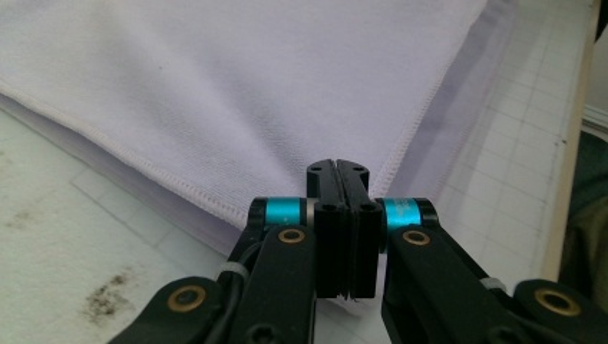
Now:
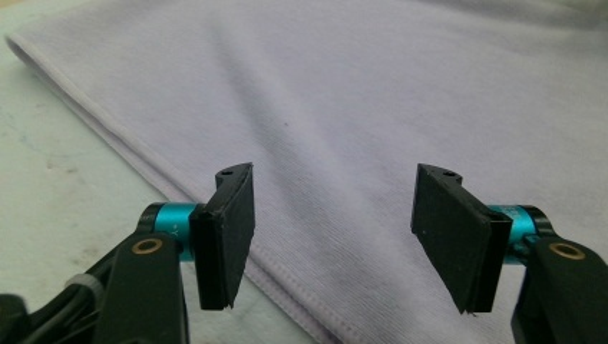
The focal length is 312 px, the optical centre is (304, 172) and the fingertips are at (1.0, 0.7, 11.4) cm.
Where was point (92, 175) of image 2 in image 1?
[19, 156]
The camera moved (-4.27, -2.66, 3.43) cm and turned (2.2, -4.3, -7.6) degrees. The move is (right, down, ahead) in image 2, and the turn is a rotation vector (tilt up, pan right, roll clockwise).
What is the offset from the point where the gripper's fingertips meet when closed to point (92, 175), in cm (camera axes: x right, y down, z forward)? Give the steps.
Same point in image 1: (19, 156)
Lens distortion: small
Without the rotation = (19, 156) rotated by (-2.2, 4.3, 7.6) degrees = (64, 135)
Parallax in y = 135 − 175 = -40 px
Pixels from centre = 135 − 172 = -37 px
Depth = (focal length × move down − pixels from centre × move ahead) / parallax = (312 × (-2.66) − (-37) × 3.43) / (-40) = (-829.92 − (-126.91)) / (-40) = -703.01 / (-40) = 17.6 cm
Right of the camera = (x − centre x) × depth / focal length = (92 − 304) × 17.6 / 312 = -12.0 cm
Down from the camera = (y − centre y) × depth / focal length = (175 − 172) × 17.6 / 312 = 0.2 cm
From the fingertips = (right, down, depth) − fingertips = (-12.0, 0.2, 17.6) − (1.0, 0.7, 11.4) = (-13.0, -0.5, 6.2) cm
Between the fingers? no
